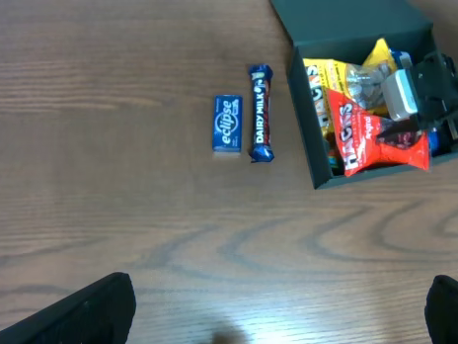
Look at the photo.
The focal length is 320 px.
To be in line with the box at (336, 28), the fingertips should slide 0.080 meters to the right.
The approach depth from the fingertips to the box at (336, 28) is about 0.412 meters.
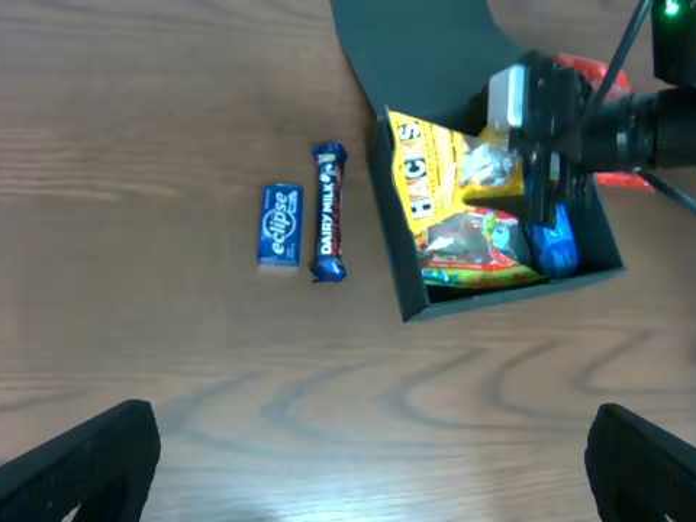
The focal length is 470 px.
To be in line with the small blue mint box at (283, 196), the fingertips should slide 0.083 meters to the left.
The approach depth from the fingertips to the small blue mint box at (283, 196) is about 0.372 meters.
